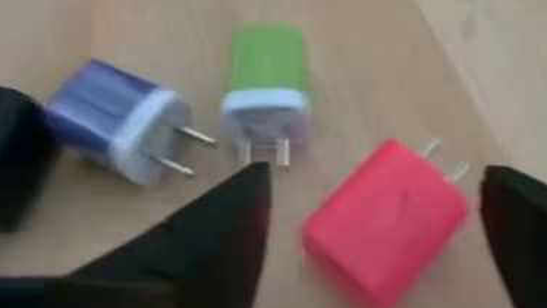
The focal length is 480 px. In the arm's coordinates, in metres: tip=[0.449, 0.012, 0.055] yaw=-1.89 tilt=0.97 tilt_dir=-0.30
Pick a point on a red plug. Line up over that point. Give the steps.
Red plug: pixel (384, 225)
Where the gripper would land: (370, 215)
Error right in the picture ≈ 0.004 m
Error up in the picture ≈ -0.003 m
Picture right, in the arm's axes = (cos(yaw), sin(yaw)) = (cos(-1.89), sin(-1.89)) = (-0.314, -0.949)
Picture up, in the arm's axes = (-sin(yaw), cos(yaw)) = (0.949, -0.314)
Move = error right × picture right + error up × picture up = 0.004 × (-0.314, -0.949) + (-0.003) × (0.949, -0.314) = (-0.004, -0.003) m
Target = tip + move = (0.449, 0.012) + (-0.004, -0.003) = (0.445, 0.009) m
Distance to move = √((-0.004)² + (-0.003)²) = 0.005 m
Lined up to begin with (within 0.02 m)? 0.005 < 0.02, so yes
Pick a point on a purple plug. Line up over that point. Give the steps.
Purple plug: pixel (117, 119)
Where the gripper would land: (370, 215)
Error right in the picture ≈ -0.076 m
Error up in the picture ≈ 0.031 m
Picture right, in the arm's axes = (cos(yaw), sin(yaw)) = (cos(-1.89), sin(-1.89)) = (-0.314, -0.949)
Picture up, in the arm's axes = (-sin(yaw), cos(yaw)) = (0.949, -0.314)
Move = error right × picture right + error up × picture up = -0.076 × (-0.314, -0.949) + 0.031 × (0.949, -0.314) = (0.053, 0.062) m
Target = tip + move = (0.449, 0.012) + (0.053, 0.062) = (0.502, 0.074) m
Distance to move = √(0.053² + 0.062²) = 0.082 m
Lined up to begin with (within 0.02 m)? 0.082 ≥ 0.02, so no
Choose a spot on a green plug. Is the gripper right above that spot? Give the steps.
Green plug: pixel (264, 82)
Where the gripper would land: (370, 215)
Error right in the picture ≈ -0.032 m
Error up in the picture ≈ 0.044 m
Picture right, in the arm's axes = (cos(yaw), sin(yaw)) = (cos(-1.89), sin(-1.89)) = (-0.314, -0.949)
Picture up, in the arm's axes = (-sin(yaw), cos(yaw)) = (0.949, -0.314)
Move = error right × picture right + error up × picture up = -0.032 × (-0.314, -0.949) + 0.044 × (0.949, -0.314) = (0.052, 0.017) m
Target = tip + move = (0.449, 0.012) + (0.052, 0.017) = (0.501, 0.029) m
Distance to move = √(0.052² + 0.017²) = 0.055 m
Lined up (within 0.02 m)? 0.055 ≥ 0.02, so no
